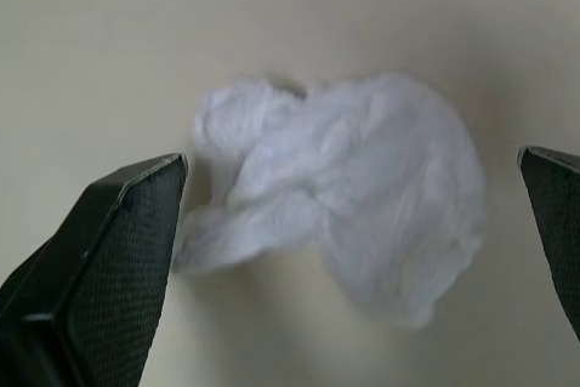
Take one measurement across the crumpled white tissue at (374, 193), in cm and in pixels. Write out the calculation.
Physical span ~ 6.9 cm
Opposite edges: (194, 151), (484, 220)
Apparent span = sqrt((484 - 194)**2 + (220 - 151)**2) = 298 px
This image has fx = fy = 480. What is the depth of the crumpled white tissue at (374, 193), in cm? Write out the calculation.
Depth = focal length * physical span / apparent span = 480 * 6.9 / 298 = 11.1 cm
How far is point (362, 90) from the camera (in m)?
0.120
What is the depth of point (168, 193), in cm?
9.0
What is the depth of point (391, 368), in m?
0.105
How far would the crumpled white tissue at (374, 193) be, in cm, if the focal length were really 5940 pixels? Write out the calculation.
Depth = focal length * physical span / apparent span = 5940 * 6.9 / 298 = 137.5 cm
